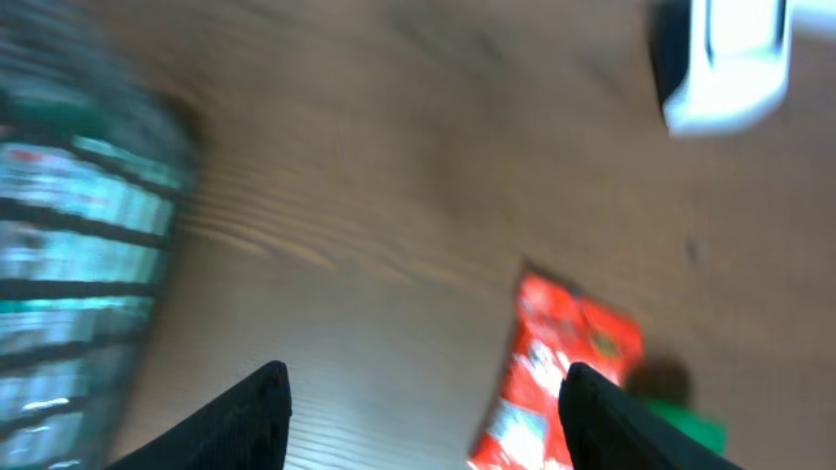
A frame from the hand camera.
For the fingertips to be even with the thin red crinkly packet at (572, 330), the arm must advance 21 cm.
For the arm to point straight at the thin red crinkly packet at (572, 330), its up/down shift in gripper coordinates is 16 cm down.
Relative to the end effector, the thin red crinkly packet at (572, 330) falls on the right.
